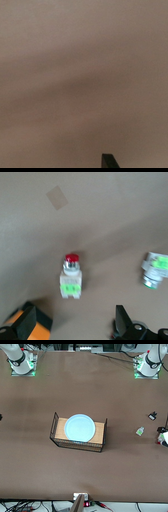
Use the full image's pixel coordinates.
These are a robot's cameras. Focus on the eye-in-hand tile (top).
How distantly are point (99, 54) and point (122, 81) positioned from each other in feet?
0.29

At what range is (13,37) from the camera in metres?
0.49

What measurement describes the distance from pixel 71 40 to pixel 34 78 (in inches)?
5.00

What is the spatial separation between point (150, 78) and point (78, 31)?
0.21 metres

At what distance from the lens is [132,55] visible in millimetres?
540

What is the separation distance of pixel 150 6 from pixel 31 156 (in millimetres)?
474

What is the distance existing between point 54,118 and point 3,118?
13.1 cm

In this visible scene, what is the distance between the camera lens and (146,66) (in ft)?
1.81

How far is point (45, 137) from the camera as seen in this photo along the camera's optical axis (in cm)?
56.1

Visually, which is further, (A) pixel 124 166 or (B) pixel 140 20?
(A) pixel 124 166

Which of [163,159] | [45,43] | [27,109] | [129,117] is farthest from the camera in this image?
[163,159]

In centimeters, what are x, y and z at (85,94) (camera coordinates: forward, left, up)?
(54.8, -0.3, -2.6)

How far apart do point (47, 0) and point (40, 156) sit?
15.57 inches

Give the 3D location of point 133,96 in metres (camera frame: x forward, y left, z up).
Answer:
(0.565, -0.123, -0.031)

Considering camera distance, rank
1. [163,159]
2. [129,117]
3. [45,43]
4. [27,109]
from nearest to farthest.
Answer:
[45,43]
[27,109]
[129,117]
[163,159]

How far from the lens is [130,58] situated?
0.54m

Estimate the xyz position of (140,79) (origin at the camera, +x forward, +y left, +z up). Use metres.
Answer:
(0.557, -0.136, 0.011)

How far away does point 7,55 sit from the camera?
19.65 inches

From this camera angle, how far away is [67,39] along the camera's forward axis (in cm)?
51.0

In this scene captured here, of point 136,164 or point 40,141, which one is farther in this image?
point 136,164

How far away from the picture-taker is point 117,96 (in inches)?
22.04

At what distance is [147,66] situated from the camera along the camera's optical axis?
0.55 meters

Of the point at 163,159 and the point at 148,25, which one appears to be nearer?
the point at 148,25
